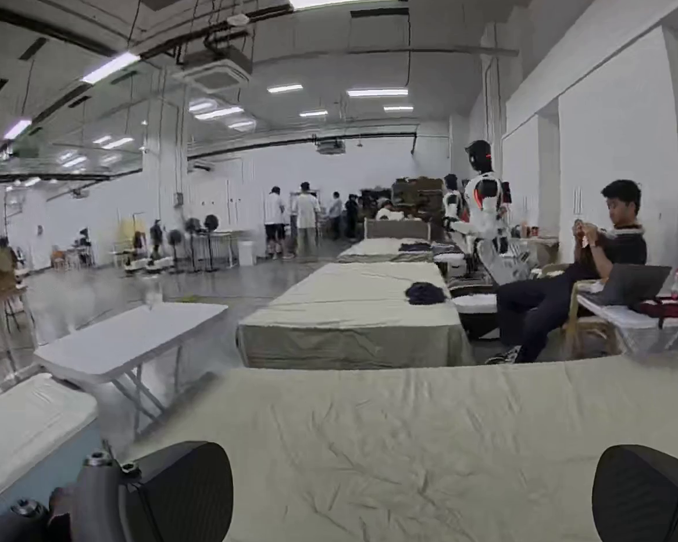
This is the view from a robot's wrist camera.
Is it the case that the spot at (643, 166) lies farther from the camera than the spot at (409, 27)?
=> No
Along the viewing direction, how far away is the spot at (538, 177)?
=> Around 3.45 m
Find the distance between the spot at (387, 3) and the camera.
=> Around 5.01 m
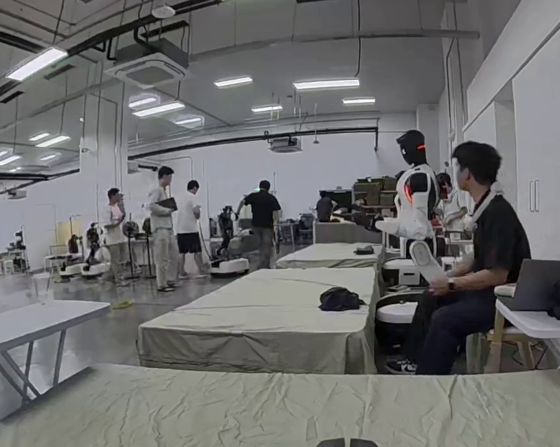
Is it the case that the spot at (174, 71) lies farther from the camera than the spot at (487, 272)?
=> Yes
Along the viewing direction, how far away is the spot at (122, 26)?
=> Around 4.22 m
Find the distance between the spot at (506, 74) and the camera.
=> Around 3.04 m
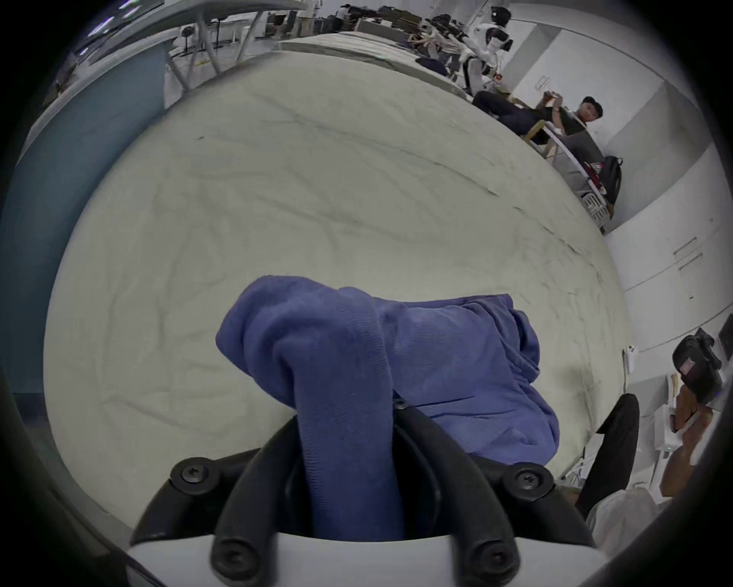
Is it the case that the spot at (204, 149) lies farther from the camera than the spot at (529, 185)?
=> No
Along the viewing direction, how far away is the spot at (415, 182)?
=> Around 0.24 m
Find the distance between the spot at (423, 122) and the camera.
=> Around 0.34 m
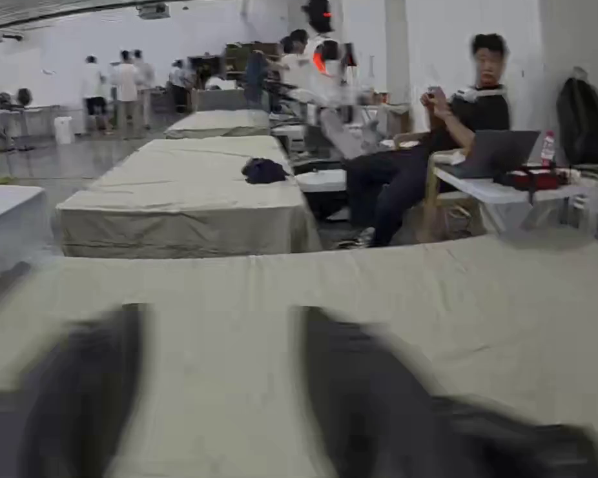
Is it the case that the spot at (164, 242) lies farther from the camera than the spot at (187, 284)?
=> Yes
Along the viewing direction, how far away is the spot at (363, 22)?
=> Around 4.18 m
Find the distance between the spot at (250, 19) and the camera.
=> Around 6.36 m
